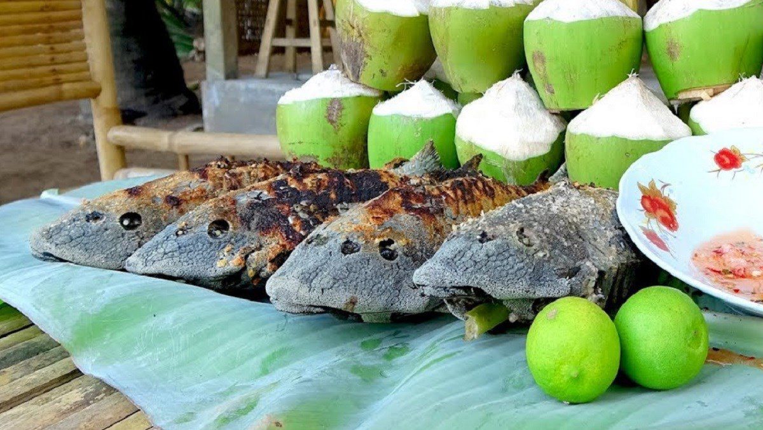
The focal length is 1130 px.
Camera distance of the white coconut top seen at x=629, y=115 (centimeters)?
124.2
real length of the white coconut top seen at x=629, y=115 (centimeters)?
13.0
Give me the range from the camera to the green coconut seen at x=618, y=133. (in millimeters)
1240
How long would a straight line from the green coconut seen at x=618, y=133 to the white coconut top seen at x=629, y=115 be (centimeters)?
2.3
